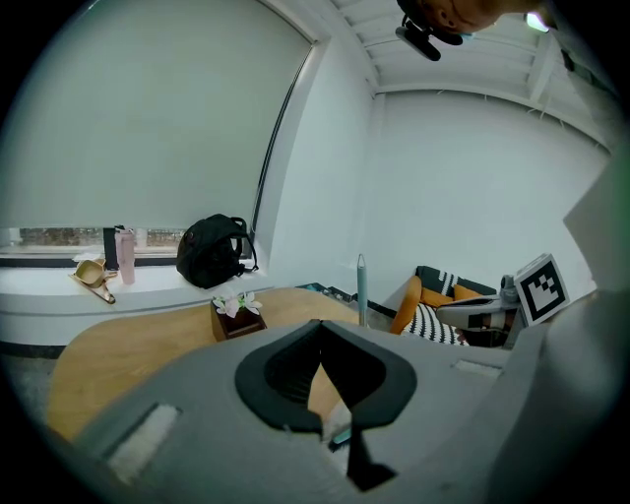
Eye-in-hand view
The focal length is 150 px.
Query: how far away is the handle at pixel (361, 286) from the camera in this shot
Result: 0.304 m
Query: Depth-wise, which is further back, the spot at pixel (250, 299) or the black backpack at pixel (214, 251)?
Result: the black backpack at pixel (214, 251)
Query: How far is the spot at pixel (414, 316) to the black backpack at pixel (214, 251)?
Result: 1.217 m
